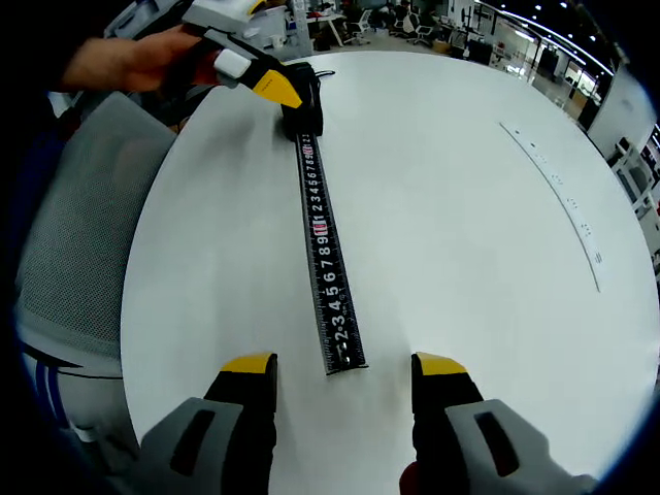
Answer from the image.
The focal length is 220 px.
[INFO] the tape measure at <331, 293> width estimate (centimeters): 2.3
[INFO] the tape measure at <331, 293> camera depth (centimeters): 14.2
